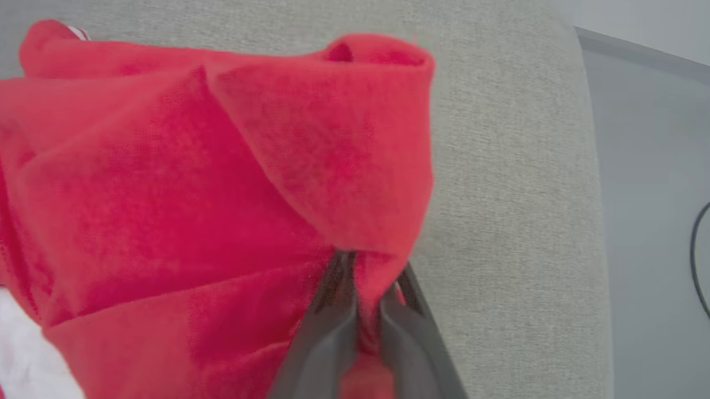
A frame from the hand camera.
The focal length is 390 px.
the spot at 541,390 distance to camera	234 mm.
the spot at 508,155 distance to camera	271 mm.
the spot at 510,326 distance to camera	239 mm.
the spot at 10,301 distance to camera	156 mm.
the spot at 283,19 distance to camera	258 mm.
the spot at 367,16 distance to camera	276 mm.
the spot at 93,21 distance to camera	226 mm.
